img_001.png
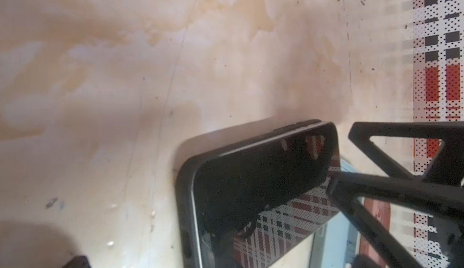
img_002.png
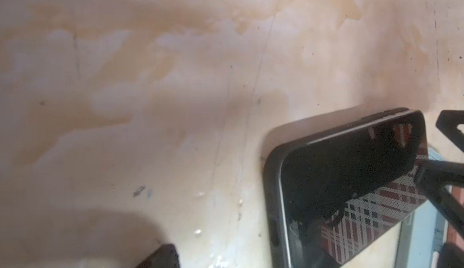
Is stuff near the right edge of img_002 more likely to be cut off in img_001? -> no
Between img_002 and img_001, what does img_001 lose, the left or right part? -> left
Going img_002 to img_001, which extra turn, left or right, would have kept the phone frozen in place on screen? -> left
